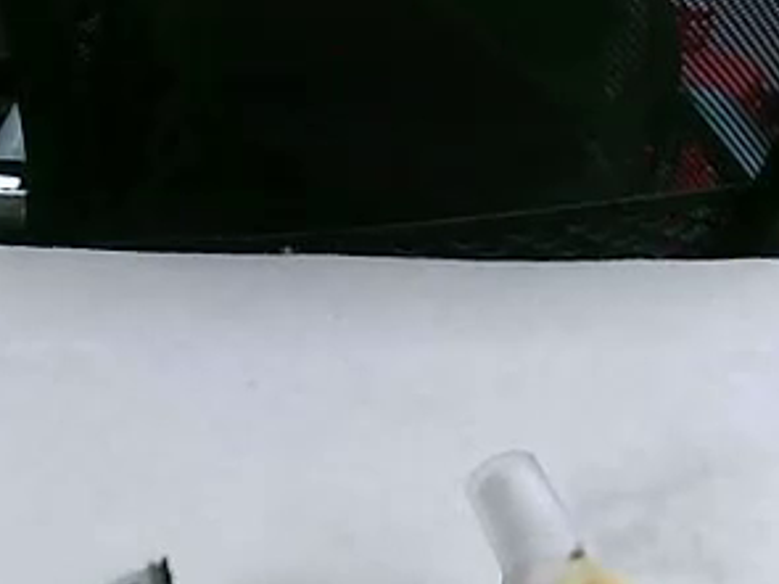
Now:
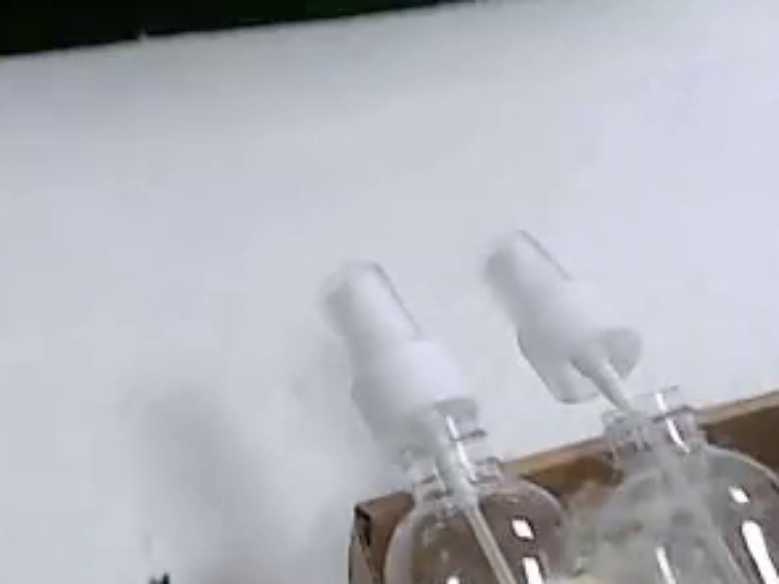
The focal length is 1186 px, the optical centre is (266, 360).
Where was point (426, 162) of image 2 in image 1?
[559, 401]
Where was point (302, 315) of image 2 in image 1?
[426, 530]
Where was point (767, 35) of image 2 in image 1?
out of view
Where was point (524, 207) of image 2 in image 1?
[659, 458]
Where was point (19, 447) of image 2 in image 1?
out of view
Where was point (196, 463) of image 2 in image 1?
out of view
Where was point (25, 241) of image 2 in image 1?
[152, 420]
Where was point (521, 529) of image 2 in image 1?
out of view
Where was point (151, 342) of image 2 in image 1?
[269, 533]
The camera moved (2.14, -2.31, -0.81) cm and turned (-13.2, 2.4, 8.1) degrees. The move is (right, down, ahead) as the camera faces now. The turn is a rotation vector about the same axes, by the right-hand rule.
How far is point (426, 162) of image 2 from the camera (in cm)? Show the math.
In image 1: (559, 401)
Lens distortion: small
With the camera's turn undone = (559, 401) rotated by (13.2, -2.4, -8.1) degrees = (496, 87)
Parallax in y = 87 − 162 = -75 px
Pixels from centre = 87 − 360 = -273 px
Depth = (focal length × move down − pixels from centre × move ahead) / parallax = (1186 × (-2.31) − (-273) × (-0.81)) / (-75) = (-2739.66 − 221.13) / (-75) = -2960.79 / (-75) = 39.5 cm
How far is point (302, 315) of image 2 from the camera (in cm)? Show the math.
In image 1: (426, 530)
Lens distortion: small
With the camera's turn undone = (426, 530) rotated by (13.2, -2.4, -8.1) degrees = (378, 236)
Parallax in y = 236 − 315 = -79 px
Pixels from centre = 236 − 360 = -124 px
Depth = (focal length × move down − pixels from centre × move ahead) / parallax = (1186 × (-2.31) − (-124) × (-0.81)) / (-79) = (-2739.66 − 100.44) / (-79) = -2840.1 / (-79) = 36.0 cm
